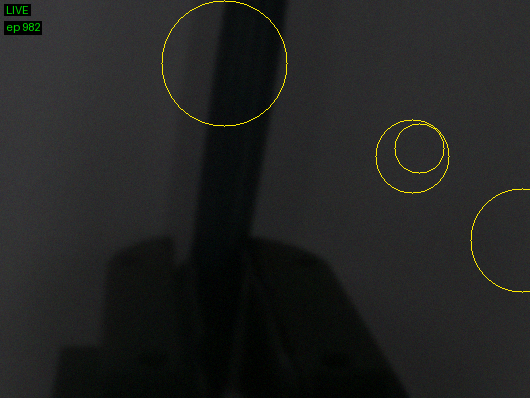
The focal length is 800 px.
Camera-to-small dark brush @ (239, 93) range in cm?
9.6cm.
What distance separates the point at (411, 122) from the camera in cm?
11.7cm.
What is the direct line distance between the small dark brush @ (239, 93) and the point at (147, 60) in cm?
1.9cm.
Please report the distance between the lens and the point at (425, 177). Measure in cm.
11.8cm.
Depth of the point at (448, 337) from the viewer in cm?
11.8cm.
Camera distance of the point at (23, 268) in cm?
10.5cm.
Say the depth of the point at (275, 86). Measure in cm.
11.3cm.
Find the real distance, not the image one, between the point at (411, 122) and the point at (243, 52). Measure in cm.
3.1cm.
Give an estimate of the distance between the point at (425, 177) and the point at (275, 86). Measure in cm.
2.5cm.
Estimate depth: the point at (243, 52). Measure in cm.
9.6cm.
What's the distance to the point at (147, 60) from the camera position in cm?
10.9cm.
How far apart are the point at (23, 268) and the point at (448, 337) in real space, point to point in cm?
6.1cm.
